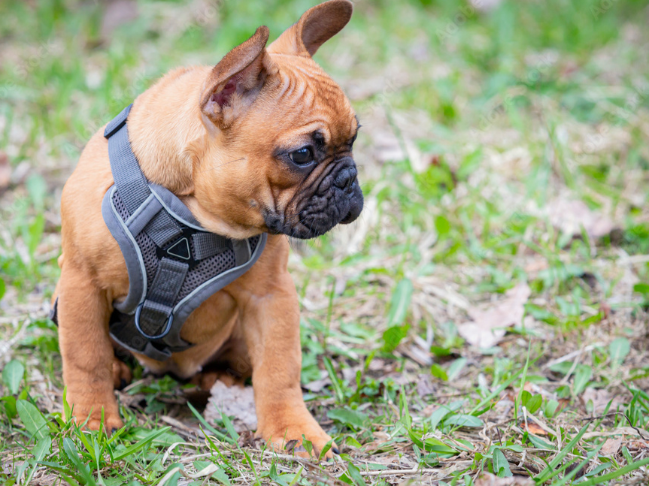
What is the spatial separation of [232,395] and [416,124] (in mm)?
4097

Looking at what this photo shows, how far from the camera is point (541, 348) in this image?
4441 mm

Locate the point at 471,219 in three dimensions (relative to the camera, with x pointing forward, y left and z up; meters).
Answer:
(5.77, -1.30, 0.21)

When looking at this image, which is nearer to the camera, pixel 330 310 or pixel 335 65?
pixel 330 310

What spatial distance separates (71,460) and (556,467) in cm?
227

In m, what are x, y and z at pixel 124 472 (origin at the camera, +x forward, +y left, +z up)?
(3.05, 0.95, -1.09)

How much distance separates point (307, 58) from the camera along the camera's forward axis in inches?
139

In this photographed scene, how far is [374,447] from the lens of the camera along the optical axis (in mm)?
3395

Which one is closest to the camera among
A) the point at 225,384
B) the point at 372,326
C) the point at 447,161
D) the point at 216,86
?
the point at 216,86

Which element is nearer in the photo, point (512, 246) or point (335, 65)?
point (512, 246)

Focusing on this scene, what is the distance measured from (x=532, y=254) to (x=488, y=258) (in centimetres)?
38

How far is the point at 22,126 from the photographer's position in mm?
6566

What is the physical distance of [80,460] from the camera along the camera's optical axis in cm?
289

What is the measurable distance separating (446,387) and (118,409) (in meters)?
2.00

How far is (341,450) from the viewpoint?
347cm

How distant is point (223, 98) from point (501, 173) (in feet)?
13.0

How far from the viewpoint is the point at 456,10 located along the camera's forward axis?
366 inches

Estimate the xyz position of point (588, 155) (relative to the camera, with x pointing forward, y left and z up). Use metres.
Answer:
(6.64, -2.68, 0.89)

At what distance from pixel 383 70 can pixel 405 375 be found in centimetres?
482

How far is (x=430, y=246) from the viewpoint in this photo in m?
5.54

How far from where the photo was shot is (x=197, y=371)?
4.18m

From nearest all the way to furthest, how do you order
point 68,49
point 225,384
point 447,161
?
point 225,384
point 447,161
point 68,49

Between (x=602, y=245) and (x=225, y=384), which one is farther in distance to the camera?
(x=602, y=245)
